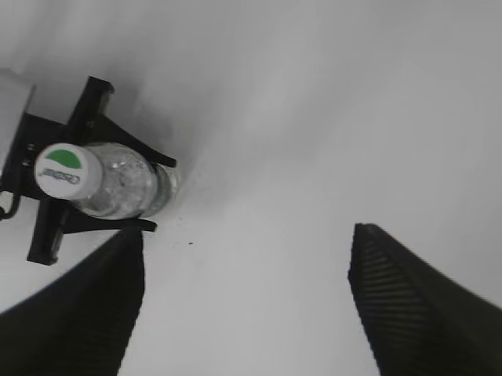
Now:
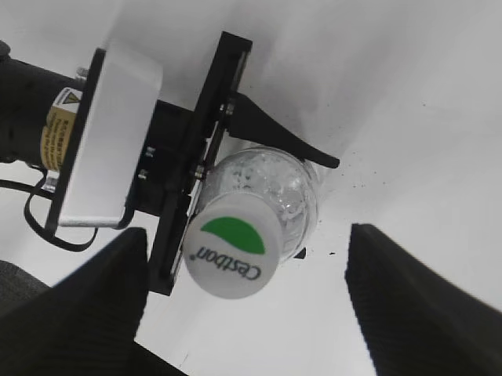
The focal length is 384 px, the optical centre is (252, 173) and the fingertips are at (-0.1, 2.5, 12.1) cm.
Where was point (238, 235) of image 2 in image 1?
[66, 159]
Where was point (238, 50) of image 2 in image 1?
[101, 89]
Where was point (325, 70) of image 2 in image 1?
[177, 109]
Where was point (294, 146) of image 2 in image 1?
[145, 151]
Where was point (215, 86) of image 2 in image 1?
[82, 110]
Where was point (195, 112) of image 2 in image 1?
[68, 126]
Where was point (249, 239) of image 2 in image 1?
[73, 161]
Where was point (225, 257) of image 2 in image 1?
[59, 172]
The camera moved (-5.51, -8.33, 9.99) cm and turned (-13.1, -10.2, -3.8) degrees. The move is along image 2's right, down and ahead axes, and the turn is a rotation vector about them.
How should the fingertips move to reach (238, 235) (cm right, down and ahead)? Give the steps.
In image 1: (66, 159)
Lens distortion: small
Without the rotation = (66, 159) rotated by (13.1, 10.2, 3.8) degrees = (144, 63)
Disparity in y = 63 - 235 = -172 px
Pixels from centre = 63 - 173 = -110 px
Depth = (focal length × move down - pixels from centre × move ahead) / disparity = (384 × (-8.33) - (-110) × 9.99) / (-172) = (-3198.72 - (-1098.9)) / (-172) = -2099.82 / (-172) = 12.2 cm
Right of the camera = (x - centre x) × depth / focal length = (238 - 252) × 12.2 / 384 = -0.4 cm
Down from the camera = (y - centre y) × depth / focal length = (235 - 173) × 12.2 / 384 = 2.0 cm
Offset = (right, down, depth) - fingertips = (-0.4, 2.0, 12.2) - (-0.1, 2.5, 12.1) = (-0.3, -0.5, 0.1) cm
Would the fingertips close on that exact spot? yes
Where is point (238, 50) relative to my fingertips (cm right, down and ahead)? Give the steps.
In image 1: (101, 89)
Lens distortion: small
Without the rotation = (101, 89) rotated by (13.1, 10.2, 3.8) degrees = (176, -11)
Disparity in x = 176 - 238 = -62 px
Pixels from centre = 176 - 252 = -76 px
Depth = (focal length × move right - pixels from centre × move ahead) / disparity = (384 × (-5.51) - (-76) × 9.99) / (-62) = (-2115.84 - (-759.24)) / (-62) = -1356.6 / (-62) = 21.9 cm
Right of the camera = (x - centre x) × depth / focal length = (238 - 252) × 21.9 / 384 = -0.8 cm
Down from the camera = (y - centre y) × depth / focal length = (50 - 173) × 21.9 / 384 = -7.0 cm
Offset = (right, down, depth) - fingertips = (-0.8, -7.0, 21.9) - (-0.1, 2.5, 12.1) = (-0.7, -9.5, 9.8) cm
Would the fingertips close on that exact spot? no
